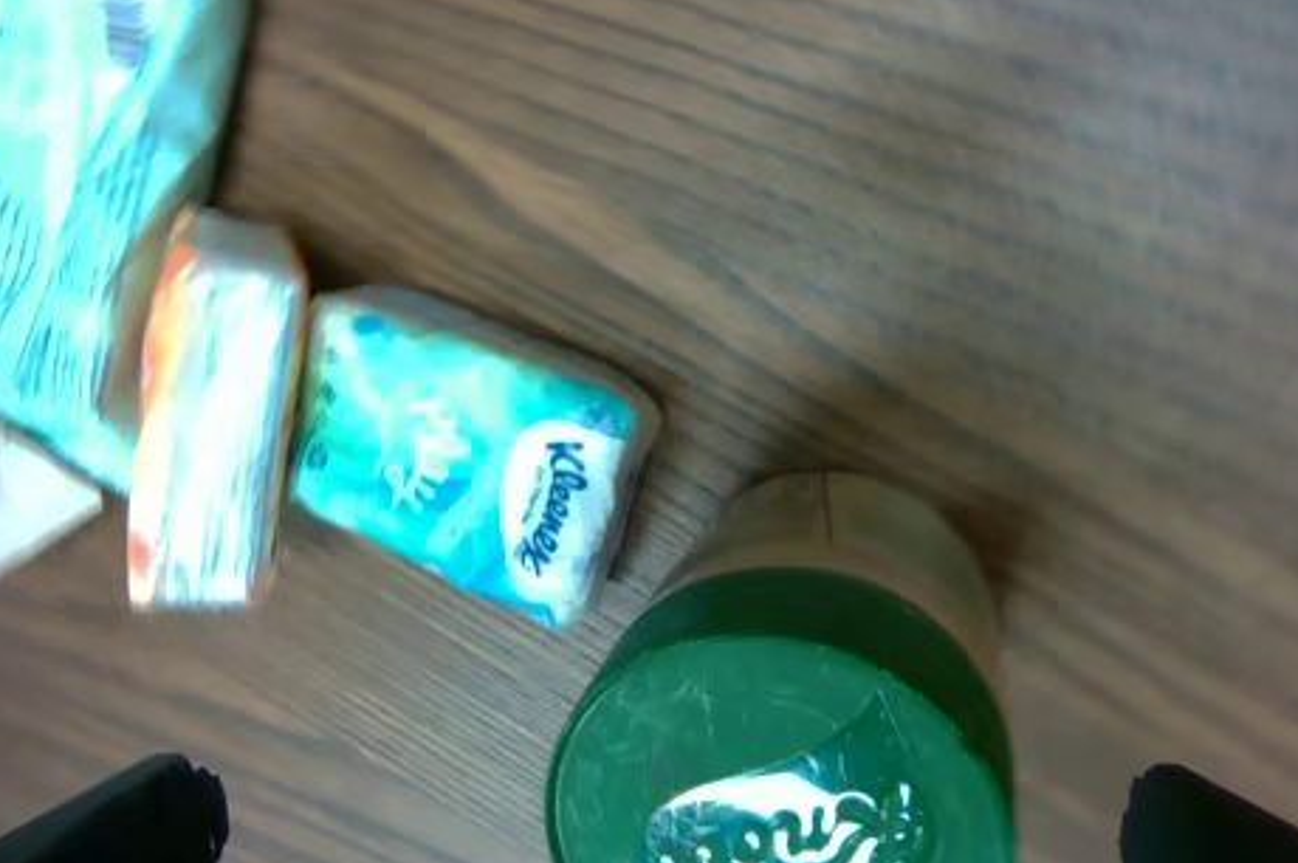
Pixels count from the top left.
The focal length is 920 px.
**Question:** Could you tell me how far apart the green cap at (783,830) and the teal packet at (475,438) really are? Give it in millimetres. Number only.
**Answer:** 102

